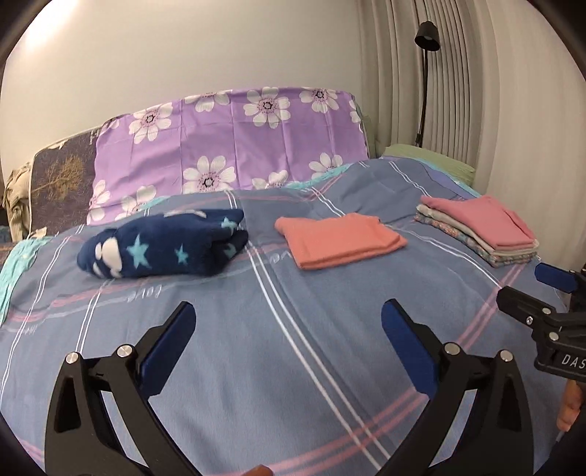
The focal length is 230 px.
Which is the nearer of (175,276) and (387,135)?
(175,276)

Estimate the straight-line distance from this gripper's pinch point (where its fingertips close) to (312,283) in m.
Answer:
0.183

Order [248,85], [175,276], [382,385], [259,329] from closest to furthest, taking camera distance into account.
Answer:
[382,385] → [259,329] → [175,276] → [248,85]

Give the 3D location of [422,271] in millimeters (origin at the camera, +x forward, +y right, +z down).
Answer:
(301, 202, 50)

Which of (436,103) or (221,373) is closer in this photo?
(221,373)

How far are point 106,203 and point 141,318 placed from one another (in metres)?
0.817

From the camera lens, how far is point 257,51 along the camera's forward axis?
0.952 metres

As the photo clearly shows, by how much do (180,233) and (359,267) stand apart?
0.898 ft

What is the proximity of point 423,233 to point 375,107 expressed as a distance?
4.171 ft

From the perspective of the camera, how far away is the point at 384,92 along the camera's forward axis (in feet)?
3.783

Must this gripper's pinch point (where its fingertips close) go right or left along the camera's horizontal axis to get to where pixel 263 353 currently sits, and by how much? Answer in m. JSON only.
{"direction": "left", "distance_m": 0.028}

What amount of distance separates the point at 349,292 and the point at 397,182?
564 mm

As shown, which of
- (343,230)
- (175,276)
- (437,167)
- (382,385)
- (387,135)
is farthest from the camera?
(387,135)

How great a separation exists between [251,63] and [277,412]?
141.7 centimetres

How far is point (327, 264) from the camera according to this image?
0.332 meters

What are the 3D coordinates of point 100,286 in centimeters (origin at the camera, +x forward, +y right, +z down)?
(31.3, -36.8, 9.3)

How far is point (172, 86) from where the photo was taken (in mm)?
858

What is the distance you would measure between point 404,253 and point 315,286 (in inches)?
6.70

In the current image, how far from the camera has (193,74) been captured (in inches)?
34.59

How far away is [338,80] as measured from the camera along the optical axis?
3.953 ft

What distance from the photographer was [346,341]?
225mm

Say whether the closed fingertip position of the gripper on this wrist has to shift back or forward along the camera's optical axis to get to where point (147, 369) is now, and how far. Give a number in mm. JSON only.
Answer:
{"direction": "back", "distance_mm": 74}

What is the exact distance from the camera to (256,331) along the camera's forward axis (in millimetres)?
240

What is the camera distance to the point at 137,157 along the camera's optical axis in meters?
0.797

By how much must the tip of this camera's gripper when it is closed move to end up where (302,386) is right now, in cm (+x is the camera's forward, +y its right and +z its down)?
(5.2, 1.2, 10.7)

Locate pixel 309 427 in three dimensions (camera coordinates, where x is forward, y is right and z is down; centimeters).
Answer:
(14.3, 1.6, 16.3)

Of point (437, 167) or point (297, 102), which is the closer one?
point (437, 167)
